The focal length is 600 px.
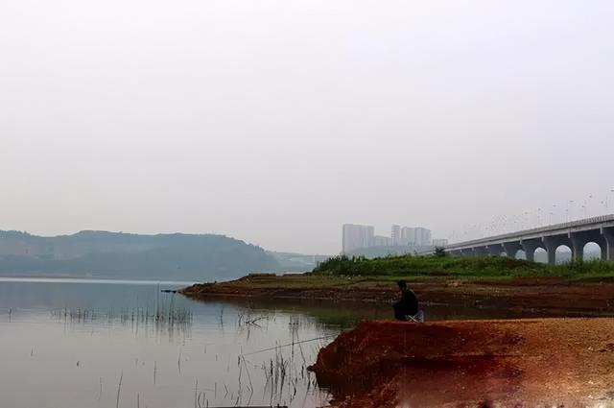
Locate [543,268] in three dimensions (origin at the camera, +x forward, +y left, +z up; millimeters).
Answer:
(72125, -28295, -7691)

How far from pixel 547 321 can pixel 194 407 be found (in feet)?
35.8

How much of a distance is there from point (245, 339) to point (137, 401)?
13.0m

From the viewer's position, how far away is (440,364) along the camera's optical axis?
15.5 metres

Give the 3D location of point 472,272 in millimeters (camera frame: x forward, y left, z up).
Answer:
(70750, -19423, -7994)

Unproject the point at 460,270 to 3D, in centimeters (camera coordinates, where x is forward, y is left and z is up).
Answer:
(7288, -1850, -800)

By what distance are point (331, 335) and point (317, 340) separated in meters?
1.45

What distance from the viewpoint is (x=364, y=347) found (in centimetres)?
1855

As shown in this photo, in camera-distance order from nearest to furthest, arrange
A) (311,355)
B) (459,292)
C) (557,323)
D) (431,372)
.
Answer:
(431,372) → (557,323) → (311,355) → (459,292)

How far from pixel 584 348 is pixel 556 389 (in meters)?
3.41

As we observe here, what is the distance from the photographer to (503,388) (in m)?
12.7

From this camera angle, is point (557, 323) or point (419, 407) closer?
point (419, 407)

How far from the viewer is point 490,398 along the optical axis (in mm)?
12125

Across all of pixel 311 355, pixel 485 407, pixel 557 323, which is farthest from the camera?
pixel 311 355

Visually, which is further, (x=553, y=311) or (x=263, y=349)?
(x=553, y=311)

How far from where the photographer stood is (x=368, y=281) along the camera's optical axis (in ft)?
221

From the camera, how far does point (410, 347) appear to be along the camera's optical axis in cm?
1731

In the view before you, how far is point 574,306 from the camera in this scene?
41781 millimetres

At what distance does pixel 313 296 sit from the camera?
60656 mm

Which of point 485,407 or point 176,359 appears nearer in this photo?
point 485,407

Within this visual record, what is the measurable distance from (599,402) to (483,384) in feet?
8.69

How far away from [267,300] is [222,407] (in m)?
43.8

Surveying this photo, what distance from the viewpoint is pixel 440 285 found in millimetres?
57469
